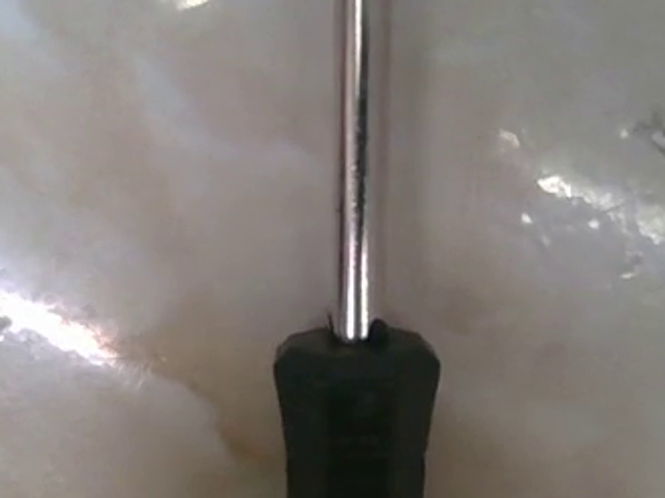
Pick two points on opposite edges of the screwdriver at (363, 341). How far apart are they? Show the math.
Real span ≈ 1.3 cm
Edge pixels: (288, 340), (425, 342)
Span in pixels = √((425 − 288)² + (342 − 340)²) = 137 px
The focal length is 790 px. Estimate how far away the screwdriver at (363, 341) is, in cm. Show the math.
Distance from the camera = focal length × real span / span in pixels = 790 × 1.3 / 137 = 7.5 cm
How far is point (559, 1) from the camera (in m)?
0.073
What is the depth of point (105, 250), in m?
0.080
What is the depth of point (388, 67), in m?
0.074
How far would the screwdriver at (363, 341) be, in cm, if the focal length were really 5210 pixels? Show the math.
Distance from the camera = focal length × real span / span in pixels = 5210 × 1.3 / 137 = 49.4 cm
